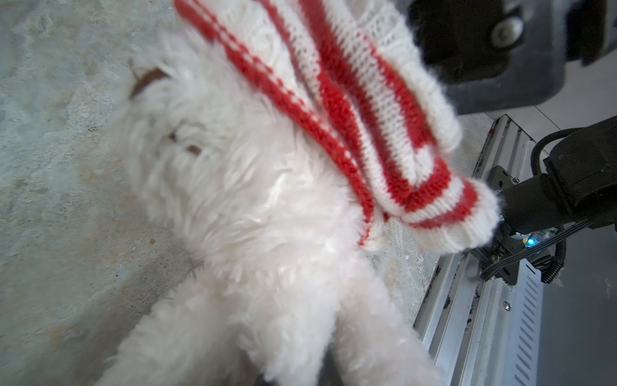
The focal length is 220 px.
Prompt: What's the distance from my viewpoint to the red-and-white striped sweater at (350,110)? [millimeters]
Response: 67 mm

Prompt: Compare the depth of the spot at (54,366) and the spot at (83,278). Which is farther?
Response: the spot at (83,278)

Prompt: Checking: how far is the spot at (110,175) from my camera right now? [millimeters]
Response: 176 mm

Prompt: depth from camera for the spot at (288,179)
[millimeters]
Response: 65 mm

Prompt: Please compute the straight-line distance between the red-and-white striped sweater at (350,110) and the spot at (380,73). [millimeters]
Response: 12 mm

Prompt: What is the Euclidean distance between the spot at (482,215) and the spot at (83,278)? [millimeters]
Response: 224 mm

